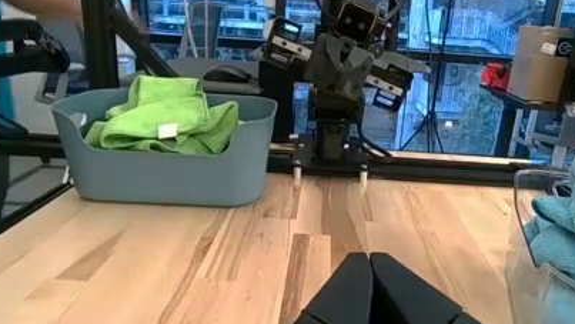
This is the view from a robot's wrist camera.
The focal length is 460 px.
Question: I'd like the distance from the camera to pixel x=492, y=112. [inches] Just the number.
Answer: 143.5

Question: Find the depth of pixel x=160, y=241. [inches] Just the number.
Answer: 20.5

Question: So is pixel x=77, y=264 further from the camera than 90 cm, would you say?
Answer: No

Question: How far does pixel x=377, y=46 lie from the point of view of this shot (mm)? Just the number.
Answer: 589

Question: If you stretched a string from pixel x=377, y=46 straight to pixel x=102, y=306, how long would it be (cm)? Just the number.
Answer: 42.7

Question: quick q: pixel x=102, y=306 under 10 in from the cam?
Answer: No

